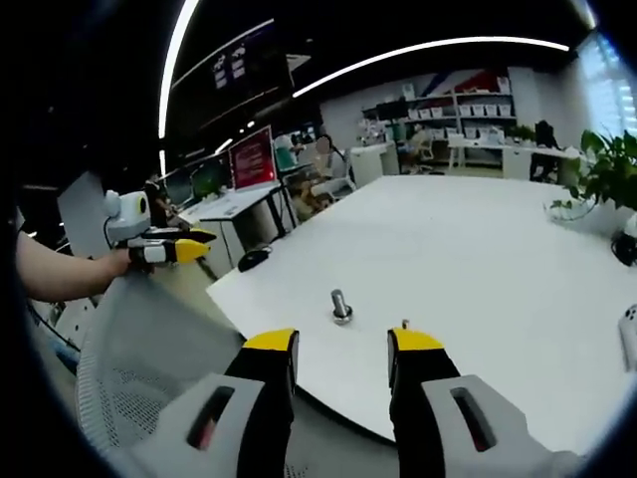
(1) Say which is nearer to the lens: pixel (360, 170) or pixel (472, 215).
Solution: pixel (472, 215)
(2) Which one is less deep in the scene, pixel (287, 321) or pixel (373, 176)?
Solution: pixel (287, 321)
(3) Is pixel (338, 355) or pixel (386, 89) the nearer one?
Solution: pixel (338, 355)
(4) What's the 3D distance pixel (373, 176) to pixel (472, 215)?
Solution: ~3.25 meters
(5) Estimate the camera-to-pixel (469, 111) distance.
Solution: ~3.50 meters
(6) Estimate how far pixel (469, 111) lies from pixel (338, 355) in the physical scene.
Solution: ~5.50 meters
